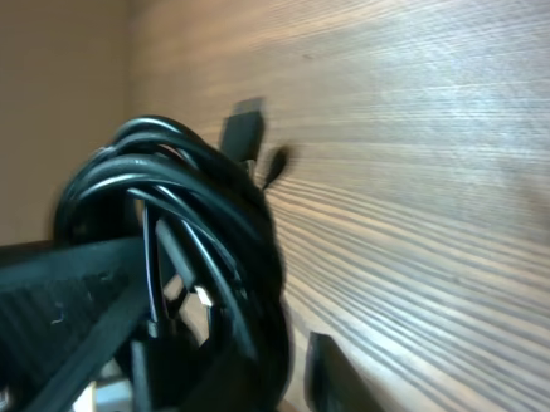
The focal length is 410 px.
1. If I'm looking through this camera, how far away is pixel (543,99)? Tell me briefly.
Its depth is about 7.6 inches.
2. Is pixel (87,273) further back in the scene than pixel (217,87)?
no
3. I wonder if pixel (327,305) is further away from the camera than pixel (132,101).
no
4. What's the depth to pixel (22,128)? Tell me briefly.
Roughly 26.5 inches from the viewpoint.
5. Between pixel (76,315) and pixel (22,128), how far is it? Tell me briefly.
Around 26.6 inches.
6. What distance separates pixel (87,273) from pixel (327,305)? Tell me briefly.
approx 9.5 inches
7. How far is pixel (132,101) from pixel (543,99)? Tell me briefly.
About 27.0 inches, straight-line.
